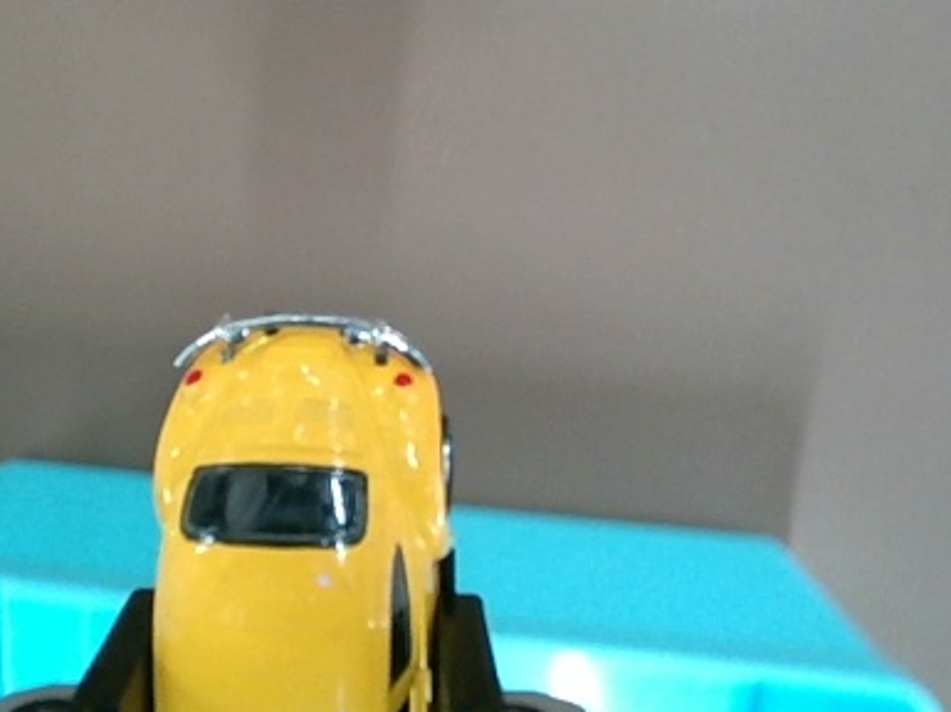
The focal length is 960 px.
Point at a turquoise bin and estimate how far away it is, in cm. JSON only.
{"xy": [695, 624], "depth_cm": 26.8}
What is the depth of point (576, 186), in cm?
32.2
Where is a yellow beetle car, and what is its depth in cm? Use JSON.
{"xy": [305, 446], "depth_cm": 13.3}
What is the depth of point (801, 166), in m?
0.312
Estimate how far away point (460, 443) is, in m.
0.347
